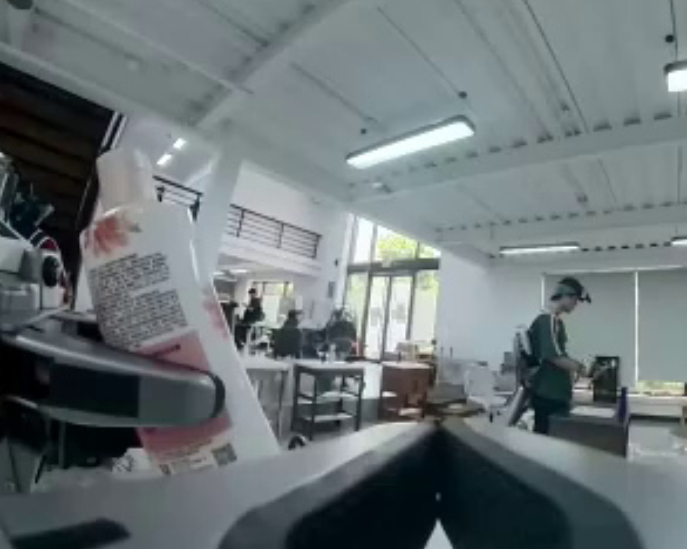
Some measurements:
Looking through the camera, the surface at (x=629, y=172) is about 2.7 metres away.
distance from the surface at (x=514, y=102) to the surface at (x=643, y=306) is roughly 4.8 metres
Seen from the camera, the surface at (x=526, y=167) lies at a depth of 2.7 metres.
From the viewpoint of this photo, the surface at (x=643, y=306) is 4.6 metres away.
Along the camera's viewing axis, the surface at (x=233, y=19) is 2.1 metres out.
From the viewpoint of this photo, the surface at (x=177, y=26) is 2.2 metres away.
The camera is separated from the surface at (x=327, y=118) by 3.1 metres.
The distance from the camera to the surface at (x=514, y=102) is 2.2 metres.
